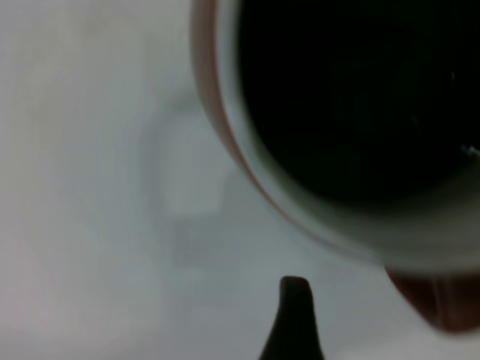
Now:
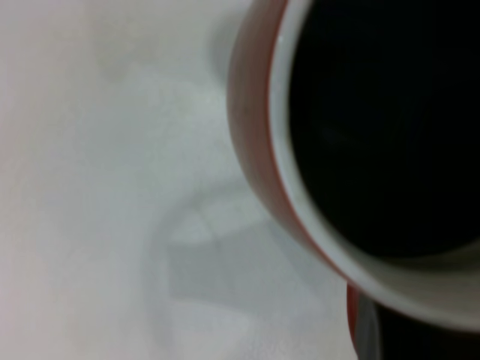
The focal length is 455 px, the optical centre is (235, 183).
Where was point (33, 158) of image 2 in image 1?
out of view
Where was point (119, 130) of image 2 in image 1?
out of view
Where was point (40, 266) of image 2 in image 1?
out of view
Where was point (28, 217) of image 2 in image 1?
out of view
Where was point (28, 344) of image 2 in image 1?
out of view
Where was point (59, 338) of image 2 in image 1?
out of view
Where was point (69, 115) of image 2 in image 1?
out of view
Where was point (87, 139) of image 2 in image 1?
out of view
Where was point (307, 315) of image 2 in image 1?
out of view
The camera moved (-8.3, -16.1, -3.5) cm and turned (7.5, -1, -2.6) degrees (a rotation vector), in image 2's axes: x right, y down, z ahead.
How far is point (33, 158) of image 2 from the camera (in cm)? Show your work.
In image 1: out of view, so can't triangulate
Depth by eye ~ 18.2 cm
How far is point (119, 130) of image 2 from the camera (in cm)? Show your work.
In image 1: out of view, so can't triangulate
Depth by eye ~ 18.1 cm
